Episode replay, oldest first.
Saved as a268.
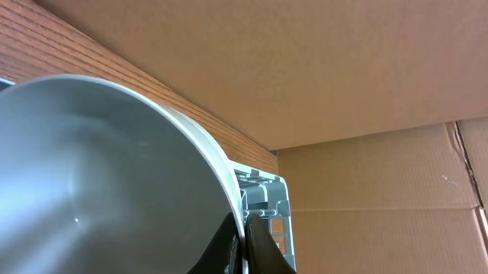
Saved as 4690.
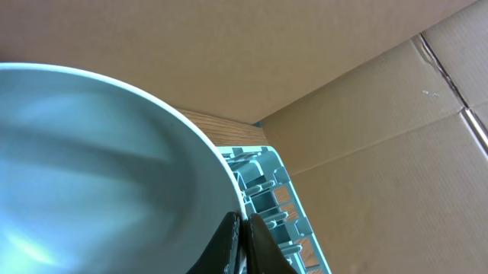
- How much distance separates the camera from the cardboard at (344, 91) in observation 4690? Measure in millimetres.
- 644 millimetres
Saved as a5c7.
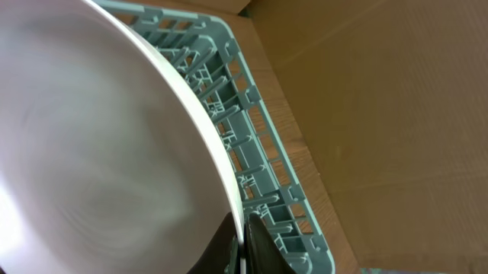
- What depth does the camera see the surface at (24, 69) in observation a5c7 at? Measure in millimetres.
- 122 millimetres
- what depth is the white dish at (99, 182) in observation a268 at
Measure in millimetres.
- 140 millimetres
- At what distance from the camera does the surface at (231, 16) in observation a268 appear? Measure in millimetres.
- 269 millimetres
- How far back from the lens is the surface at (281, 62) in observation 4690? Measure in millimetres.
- 433 millimetres
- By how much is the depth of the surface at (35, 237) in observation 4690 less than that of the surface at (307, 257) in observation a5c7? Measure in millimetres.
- 314 millimetres
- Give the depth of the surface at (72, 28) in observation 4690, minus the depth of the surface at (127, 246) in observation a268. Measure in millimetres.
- 95 millimetres
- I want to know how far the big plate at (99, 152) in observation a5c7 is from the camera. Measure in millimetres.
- 128 millimetres
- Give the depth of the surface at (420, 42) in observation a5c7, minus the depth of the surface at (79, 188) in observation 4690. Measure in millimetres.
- 353 millimetres
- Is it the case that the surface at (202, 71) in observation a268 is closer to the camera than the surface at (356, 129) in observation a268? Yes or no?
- yes
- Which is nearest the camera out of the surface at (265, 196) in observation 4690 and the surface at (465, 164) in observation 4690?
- the surface at (265, 196) in observation 4690
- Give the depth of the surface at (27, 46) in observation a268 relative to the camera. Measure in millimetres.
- 219 millimetres
